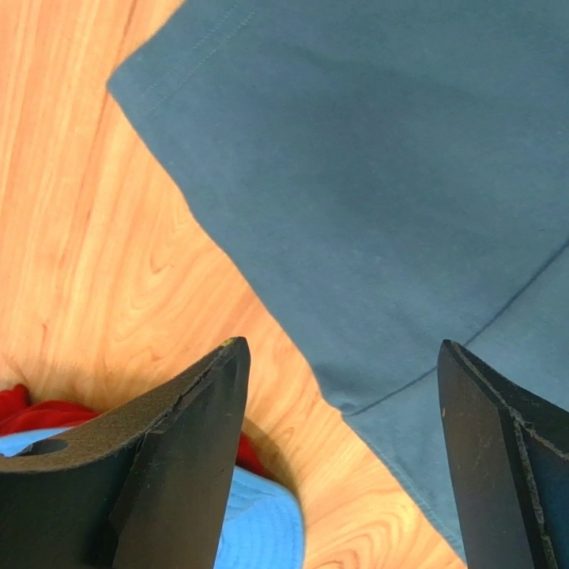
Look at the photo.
Should someone behind the camera, looking the same way, grab the fabric @ (526, 178) with their right or left hand to avoid reaching across their body?

Right.

If you read the photo like a line of English text, does the fabric @ (526, 178) come before or after the middle?

After.

